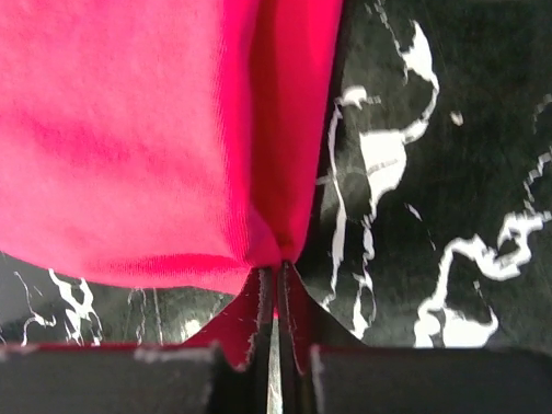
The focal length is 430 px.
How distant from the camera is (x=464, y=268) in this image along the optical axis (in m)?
0.126

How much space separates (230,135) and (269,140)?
0.013m

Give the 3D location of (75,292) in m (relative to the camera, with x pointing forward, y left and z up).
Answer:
(0.205, 0.097, -0.041)

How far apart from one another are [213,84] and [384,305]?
0.088 meters

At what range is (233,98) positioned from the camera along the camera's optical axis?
0.116 meters

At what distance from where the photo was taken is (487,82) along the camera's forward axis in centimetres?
10.9

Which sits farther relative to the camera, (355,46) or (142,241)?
(142,241)

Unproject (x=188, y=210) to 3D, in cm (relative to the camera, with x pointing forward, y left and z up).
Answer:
(13.1, 2.6, -0.1)

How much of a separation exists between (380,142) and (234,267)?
5.9 centimetres

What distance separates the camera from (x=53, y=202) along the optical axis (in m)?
0.155

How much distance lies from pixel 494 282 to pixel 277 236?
66 mm

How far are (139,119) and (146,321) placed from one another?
100 mm

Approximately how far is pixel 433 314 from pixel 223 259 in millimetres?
69

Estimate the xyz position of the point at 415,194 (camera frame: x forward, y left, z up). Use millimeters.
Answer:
(125, -41, 4)

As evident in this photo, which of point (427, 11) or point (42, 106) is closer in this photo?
point (427, 11)

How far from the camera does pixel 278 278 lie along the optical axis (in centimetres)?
12.7

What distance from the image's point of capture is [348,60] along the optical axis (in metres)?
0.120

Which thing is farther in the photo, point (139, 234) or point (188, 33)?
point (139, 234)

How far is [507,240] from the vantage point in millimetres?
119

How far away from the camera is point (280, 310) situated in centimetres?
10.4

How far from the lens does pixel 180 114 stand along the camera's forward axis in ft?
0.406
